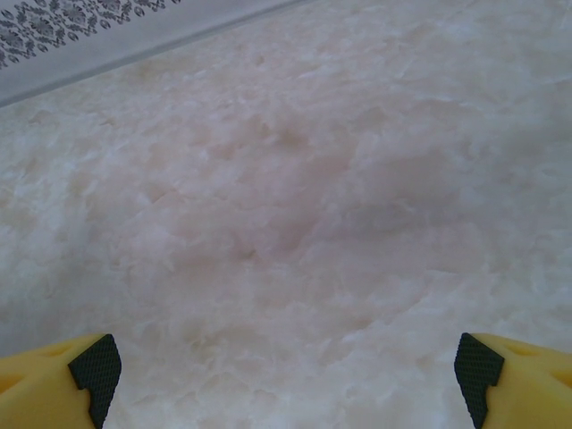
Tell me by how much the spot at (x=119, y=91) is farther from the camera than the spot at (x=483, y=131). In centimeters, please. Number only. 20
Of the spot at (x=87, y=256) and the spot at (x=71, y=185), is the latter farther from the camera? yes
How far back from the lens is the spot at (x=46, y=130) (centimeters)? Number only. 52
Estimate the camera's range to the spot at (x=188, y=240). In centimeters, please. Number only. 36
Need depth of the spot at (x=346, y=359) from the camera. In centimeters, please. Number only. 26
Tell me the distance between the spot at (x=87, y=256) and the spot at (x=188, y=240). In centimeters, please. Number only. 13
